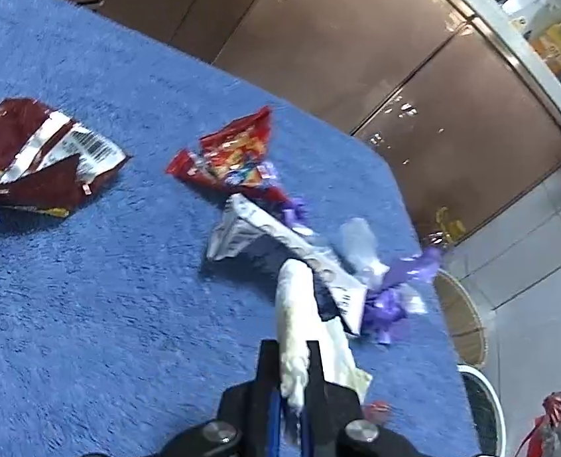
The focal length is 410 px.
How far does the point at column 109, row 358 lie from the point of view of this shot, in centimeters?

21.0

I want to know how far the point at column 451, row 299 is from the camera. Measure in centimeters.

99.6

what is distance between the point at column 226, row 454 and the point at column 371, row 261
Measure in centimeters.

31.5

